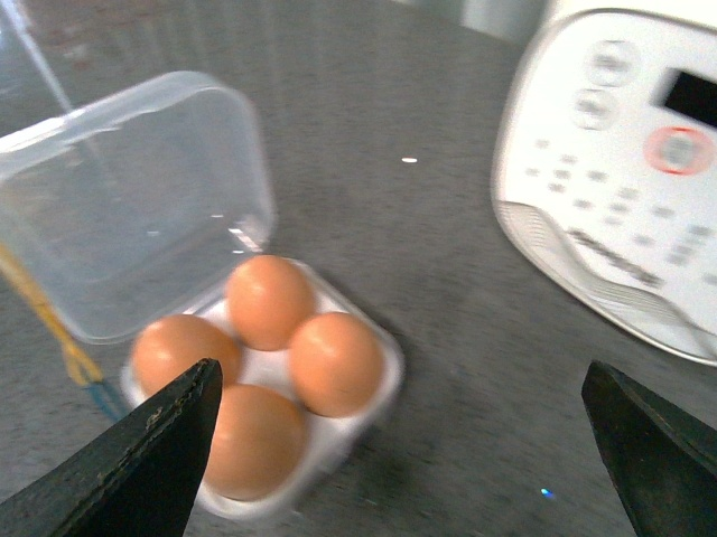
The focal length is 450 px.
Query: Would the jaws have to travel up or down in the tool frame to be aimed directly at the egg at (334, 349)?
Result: Move down.
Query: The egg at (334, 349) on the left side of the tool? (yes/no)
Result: yes
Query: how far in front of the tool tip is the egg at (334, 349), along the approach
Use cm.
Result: Estimated 6.5 centimetres.
